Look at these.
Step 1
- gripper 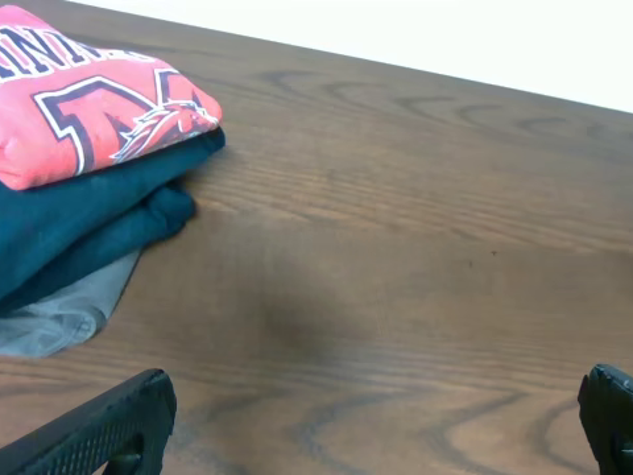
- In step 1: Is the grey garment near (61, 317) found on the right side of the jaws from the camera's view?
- no
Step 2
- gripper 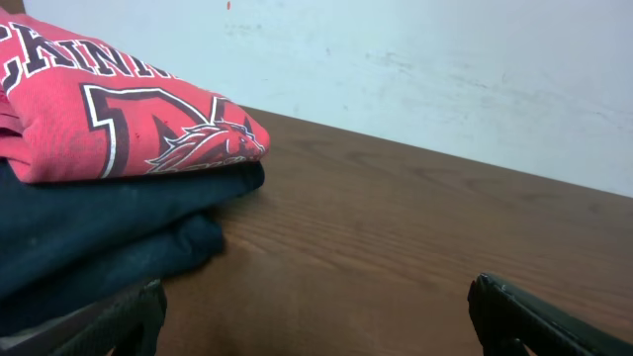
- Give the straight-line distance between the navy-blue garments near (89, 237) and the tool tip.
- 16 centimetres
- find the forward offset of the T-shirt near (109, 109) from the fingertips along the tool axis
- 11 centimetres
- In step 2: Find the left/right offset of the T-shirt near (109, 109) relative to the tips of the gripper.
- 12 centimetres left
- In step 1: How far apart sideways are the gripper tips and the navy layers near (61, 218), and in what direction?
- 21 centimetres left
